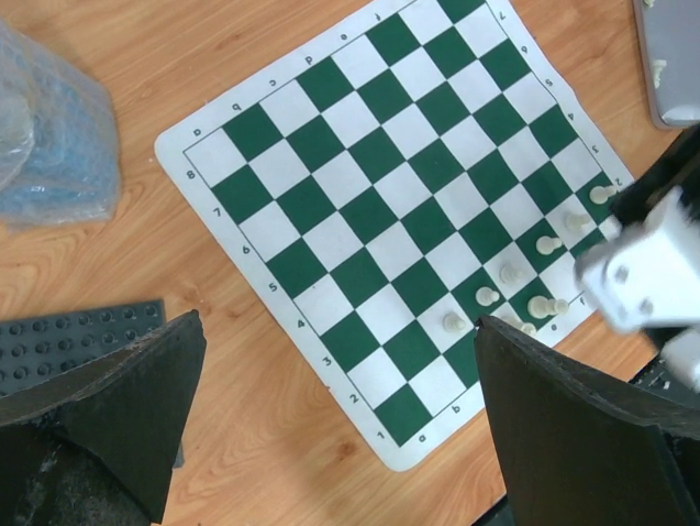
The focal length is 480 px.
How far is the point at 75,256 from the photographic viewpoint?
0.362 metres

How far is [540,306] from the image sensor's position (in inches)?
16.13

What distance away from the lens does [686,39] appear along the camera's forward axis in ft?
1.503

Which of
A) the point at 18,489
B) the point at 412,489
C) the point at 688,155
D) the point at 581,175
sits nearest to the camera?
the point at 18,489

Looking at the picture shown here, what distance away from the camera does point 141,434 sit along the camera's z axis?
101mm

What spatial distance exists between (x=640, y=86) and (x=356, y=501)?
45.4cm

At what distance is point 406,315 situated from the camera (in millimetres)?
396

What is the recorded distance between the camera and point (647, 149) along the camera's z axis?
1.463 feet

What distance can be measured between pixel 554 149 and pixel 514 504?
38.0cm

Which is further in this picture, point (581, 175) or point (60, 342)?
point (581, 175)

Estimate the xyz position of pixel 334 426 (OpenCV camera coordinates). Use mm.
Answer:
(-13, 131, 380)

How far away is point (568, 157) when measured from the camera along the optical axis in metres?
0.431

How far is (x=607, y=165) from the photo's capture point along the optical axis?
0.436 m

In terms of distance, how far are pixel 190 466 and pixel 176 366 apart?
28.2 cm

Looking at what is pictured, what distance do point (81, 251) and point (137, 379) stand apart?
31.2 centimetres

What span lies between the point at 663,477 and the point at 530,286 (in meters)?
0.370

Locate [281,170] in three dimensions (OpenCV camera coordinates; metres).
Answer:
(-0.056, -0.076, 0.391)

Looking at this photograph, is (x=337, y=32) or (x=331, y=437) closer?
(x=331, y=437)

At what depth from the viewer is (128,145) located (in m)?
0.375

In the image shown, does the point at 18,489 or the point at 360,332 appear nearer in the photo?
the point at 18,489

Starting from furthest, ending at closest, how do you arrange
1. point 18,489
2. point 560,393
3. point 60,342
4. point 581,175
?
1. point 581,175
2. point 60,342
3. point 560,393
4. point 18,489

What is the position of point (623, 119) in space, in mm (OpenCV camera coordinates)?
(255, -134, 445)

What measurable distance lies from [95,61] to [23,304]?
19.9cm
